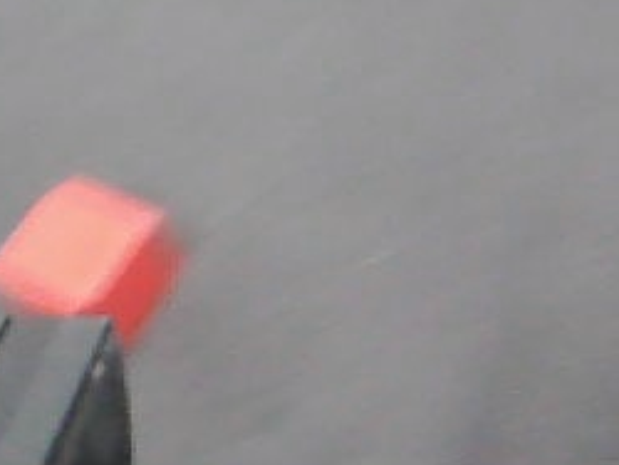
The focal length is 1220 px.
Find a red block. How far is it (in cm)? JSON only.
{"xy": [90, 251], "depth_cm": 37.3}
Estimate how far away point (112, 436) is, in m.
0.12
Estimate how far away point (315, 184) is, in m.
0.43
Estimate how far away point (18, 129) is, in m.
0.45
